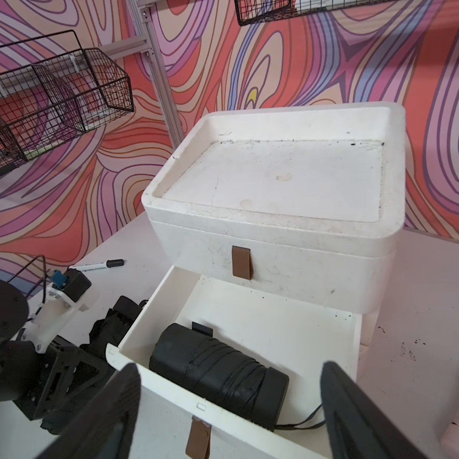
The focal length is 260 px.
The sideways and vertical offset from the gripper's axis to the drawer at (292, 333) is 7.4 cm to the right and 17.0 cm down.
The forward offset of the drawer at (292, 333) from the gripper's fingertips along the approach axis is 17.6 cm.
